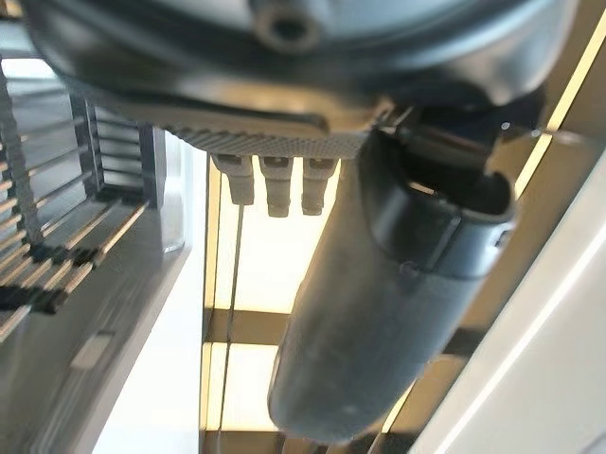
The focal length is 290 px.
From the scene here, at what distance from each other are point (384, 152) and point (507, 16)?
2.6 centimetres

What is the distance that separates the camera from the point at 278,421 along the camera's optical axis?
0.095m

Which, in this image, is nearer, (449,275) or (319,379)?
(449,275)

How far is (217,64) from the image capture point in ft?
0.162

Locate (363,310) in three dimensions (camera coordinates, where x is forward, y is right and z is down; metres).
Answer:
(0.063, 0.010, 0.016)

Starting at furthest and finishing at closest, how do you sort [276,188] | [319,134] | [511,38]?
1. [276,188]
2. [319,134]
3. [511,38]

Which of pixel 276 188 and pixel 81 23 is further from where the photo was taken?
pixel 276 188

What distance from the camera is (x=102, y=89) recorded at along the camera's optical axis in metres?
0.053

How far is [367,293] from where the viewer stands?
60 millimetres

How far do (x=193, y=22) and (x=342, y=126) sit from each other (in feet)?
0.102

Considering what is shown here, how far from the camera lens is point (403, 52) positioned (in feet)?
0.152

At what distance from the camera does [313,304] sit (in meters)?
0.071

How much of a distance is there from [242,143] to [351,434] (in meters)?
0.094

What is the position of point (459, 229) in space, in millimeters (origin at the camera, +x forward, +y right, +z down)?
(50, 25, -1)

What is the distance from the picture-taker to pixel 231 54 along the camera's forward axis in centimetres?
4.8

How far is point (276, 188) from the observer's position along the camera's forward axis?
140mm

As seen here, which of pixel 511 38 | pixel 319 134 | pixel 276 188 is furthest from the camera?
pixel 276 188

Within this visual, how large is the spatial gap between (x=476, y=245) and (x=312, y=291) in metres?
0.037

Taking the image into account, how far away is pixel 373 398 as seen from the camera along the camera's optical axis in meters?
0.077

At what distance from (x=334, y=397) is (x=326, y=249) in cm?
4.4

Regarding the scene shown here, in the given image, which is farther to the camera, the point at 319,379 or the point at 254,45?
the point at 319,379

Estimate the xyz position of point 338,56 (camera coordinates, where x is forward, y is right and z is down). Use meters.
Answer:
(0.047, 0.004, -0.030)

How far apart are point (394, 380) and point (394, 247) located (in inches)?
1.55
